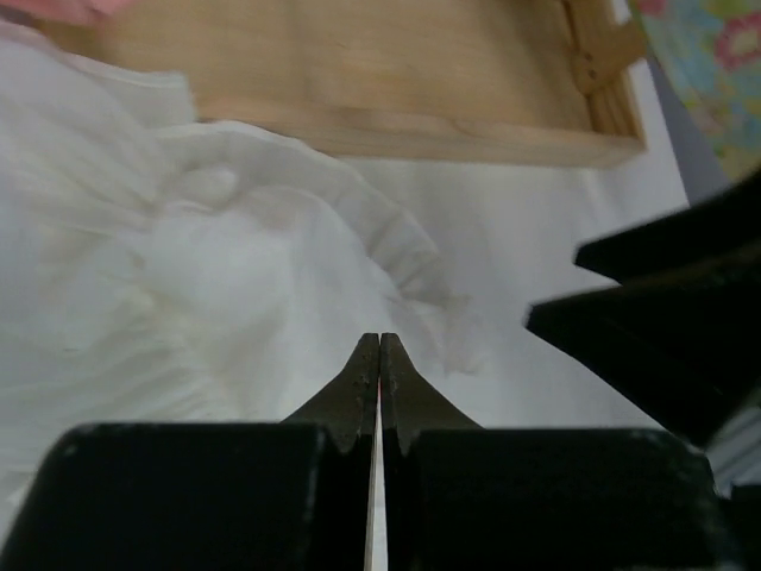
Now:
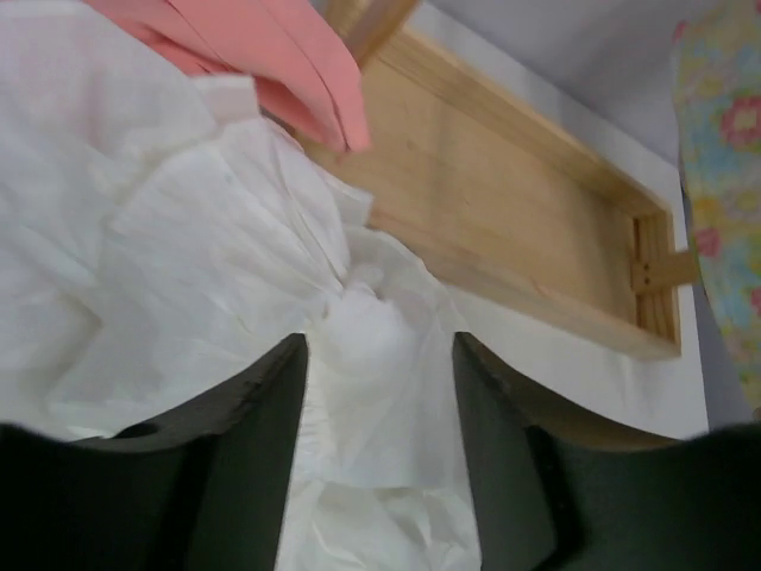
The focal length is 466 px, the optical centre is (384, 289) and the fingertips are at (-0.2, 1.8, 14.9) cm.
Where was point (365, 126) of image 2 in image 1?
out of view
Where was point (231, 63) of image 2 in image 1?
out of view
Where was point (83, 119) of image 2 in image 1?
out of view
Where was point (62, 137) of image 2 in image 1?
out of view
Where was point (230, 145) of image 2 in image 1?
out of view
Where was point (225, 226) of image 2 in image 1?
out of view
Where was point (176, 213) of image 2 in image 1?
out of view
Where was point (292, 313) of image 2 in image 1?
[80, 278]
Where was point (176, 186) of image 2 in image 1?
out of view
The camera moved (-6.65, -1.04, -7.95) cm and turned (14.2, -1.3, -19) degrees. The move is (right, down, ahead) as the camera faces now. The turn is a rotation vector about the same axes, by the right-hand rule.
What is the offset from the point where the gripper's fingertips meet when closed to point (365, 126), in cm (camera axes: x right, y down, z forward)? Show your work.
In image 1: out of view, so can't triangulate
Depth ≈ 33.6 cm
Right of the camera = (x − centre x) × depth ÷ focal length = (365 − 384) × 33.6 ÷ 466 = -1.4 cm
Down from the camera = (y − centre y) × depth ÷ focal length = (126 − 289) × 33.6 ÷ 466 = -11.8 cm
Offset = (right, down, depth) − fingertips = (-1.4, -11.8, 33.6) − (-0.2, 1.8, 14.9) = (-1.2, -13.6, 18.7) cm
Is that point where the fingertips would close? no
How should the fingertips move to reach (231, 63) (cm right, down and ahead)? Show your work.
In image 1: out of view, so can't triangulate
Depth ≈ 27.6 cm
Right of the camera ≈ -9.2 cm
Down from the camera ≈ -13.5 cm
Offset = (right, down, depth) − fingertips = (-9.2, -13.5, 27.6) − (-0.2, 1.8, 14.9) = (-9.0, -15.3, 12.7) cm
Is that point where the fingertips would close? no
